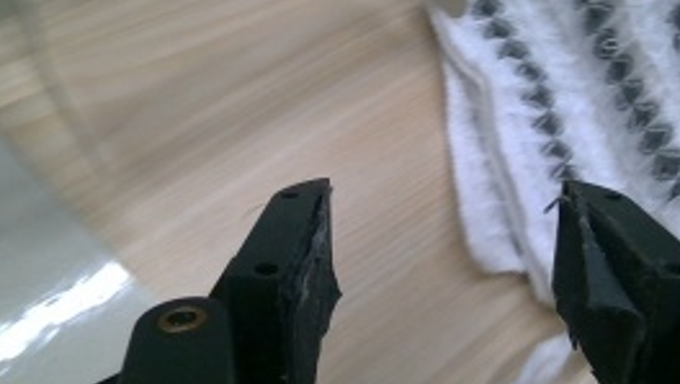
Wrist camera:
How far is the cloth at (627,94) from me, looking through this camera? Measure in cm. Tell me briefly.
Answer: That's 17.9 cm.
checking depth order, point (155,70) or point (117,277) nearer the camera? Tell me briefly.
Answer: Point (117,277).
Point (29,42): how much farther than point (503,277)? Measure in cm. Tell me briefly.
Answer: Something like 4.5 cm.
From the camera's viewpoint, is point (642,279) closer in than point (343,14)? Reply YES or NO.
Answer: YES
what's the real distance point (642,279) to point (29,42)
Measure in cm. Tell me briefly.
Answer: Around 21.9 cm.
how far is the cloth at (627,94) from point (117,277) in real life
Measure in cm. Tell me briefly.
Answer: The distance is about 17.0 cm.
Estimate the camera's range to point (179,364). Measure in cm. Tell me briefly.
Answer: I'd estimate 6.3 cm.
